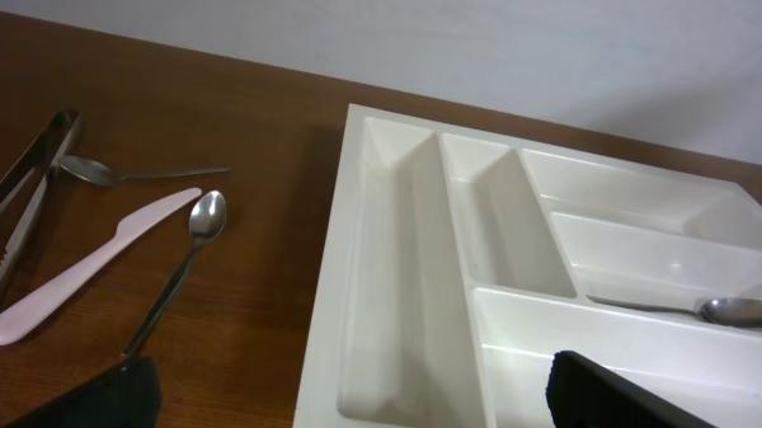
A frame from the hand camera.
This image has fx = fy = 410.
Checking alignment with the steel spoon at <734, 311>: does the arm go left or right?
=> right
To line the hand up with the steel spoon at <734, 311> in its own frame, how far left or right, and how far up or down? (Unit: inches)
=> right: 12.5; down: 5.5
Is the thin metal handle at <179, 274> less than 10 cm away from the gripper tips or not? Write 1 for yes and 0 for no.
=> 0
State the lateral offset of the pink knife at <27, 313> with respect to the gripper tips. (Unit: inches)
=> left: 7.4
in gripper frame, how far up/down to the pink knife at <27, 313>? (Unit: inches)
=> down: 2.9
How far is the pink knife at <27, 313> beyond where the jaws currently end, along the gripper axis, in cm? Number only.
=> 11.8
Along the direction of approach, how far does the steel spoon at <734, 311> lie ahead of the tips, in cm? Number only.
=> 20.8
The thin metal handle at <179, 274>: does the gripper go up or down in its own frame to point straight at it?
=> down
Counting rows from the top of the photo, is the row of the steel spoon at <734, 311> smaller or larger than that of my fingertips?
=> smaller
